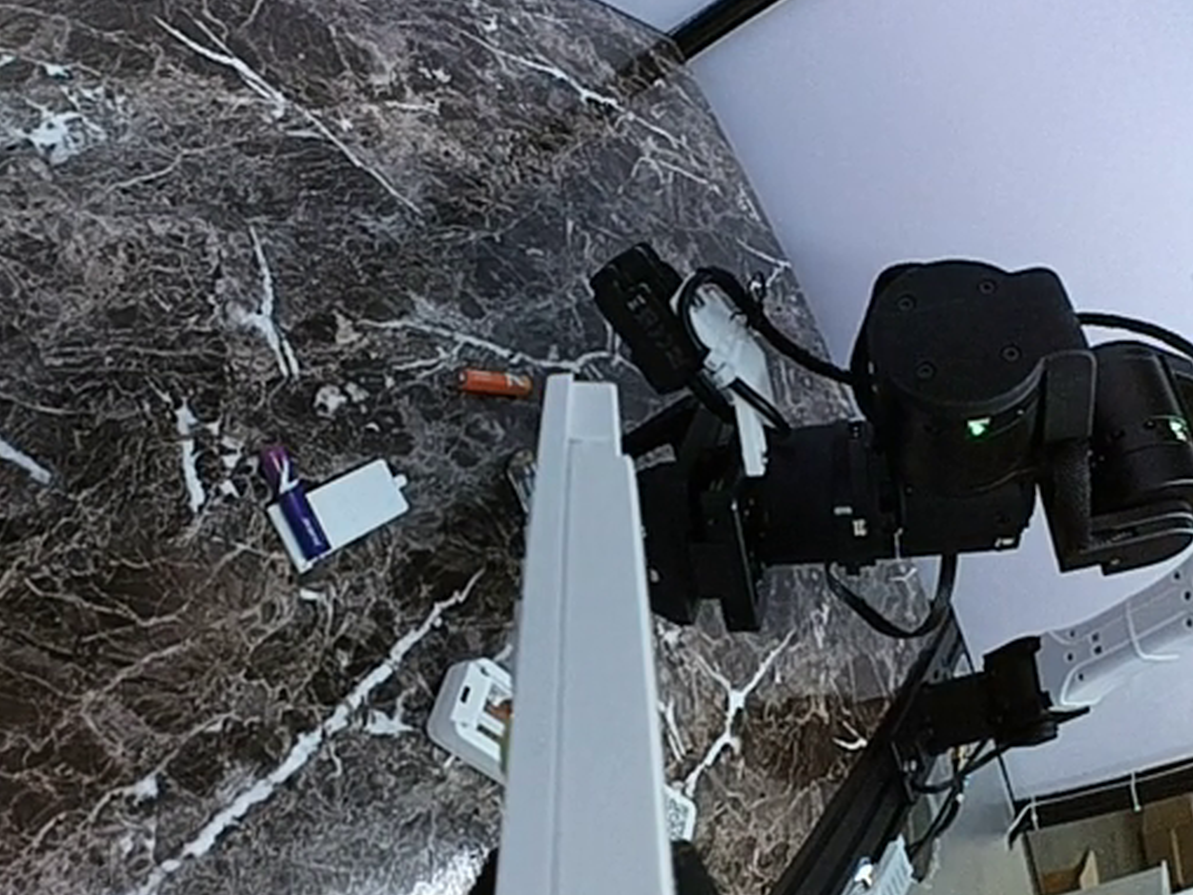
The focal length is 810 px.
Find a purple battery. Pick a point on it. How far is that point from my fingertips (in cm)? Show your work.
Where the fingertips would meet: pixel (593, 876), depth ≈ 9.2 cm
Purple battery: pixel (278, 468), depth ≈ 27.8 cm
Forward = object depth − fingertip depth = 27.8 − 9.2 = 18.6 cm
Right of the fingertips ≈ -10.9 cm
Down from the fingertips ≈ -4.7 cm
Straight-line distance = √(forward² + right² + down²) = √(18.6² + (-10.9)² + (-4.7)²) = 22.1 cm
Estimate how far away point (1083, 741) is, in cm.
75.1
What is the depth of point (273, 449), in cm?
27.8
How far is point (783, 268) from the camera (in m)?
0.789
